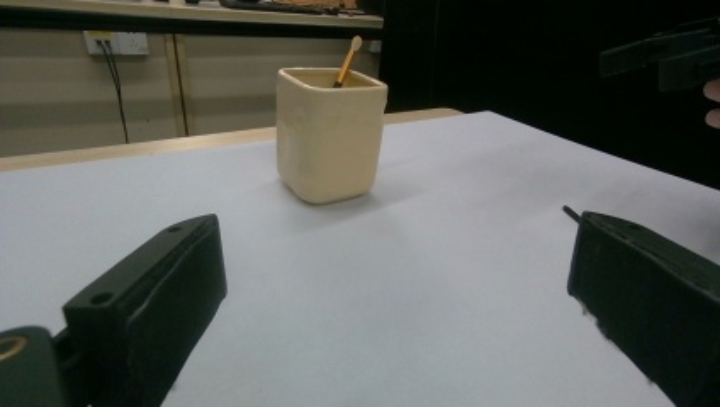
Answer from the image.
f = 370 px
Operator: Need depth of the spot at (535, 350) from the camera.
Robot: Approx. 22.2 centimeters
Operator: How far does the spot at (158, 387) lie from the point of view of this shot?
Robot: Approx. 6.6 centimeters
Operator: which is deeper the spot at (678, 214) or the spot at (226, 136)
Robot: The spot at (226, 136)
